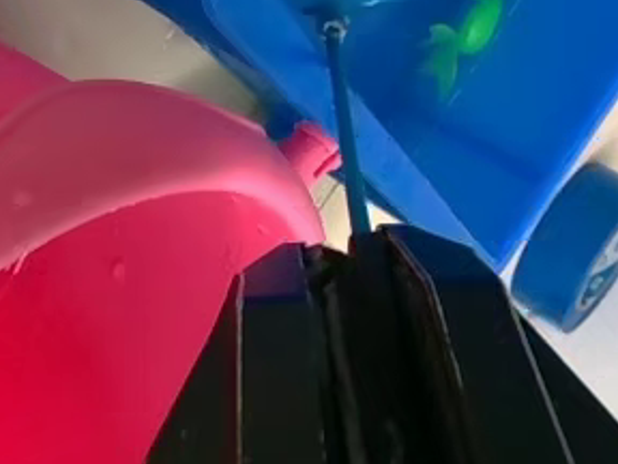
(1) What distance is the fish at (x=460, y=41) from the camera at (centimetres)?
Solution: Approximately 25.5 centimetres
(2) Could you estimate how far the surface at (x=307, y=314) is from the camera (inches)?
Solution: Approximately 2.8 inches
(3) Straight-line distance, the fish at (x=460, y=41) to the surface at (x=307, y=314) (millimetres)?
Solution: Approximately 200 millimetres
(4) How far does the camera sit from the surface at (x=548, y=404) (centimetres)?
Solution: Approximately 6.3 centimetres
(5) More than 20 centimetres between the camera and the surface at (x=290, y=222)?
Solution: No
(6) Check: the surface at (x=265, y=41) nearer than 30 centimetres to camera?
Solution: Yes
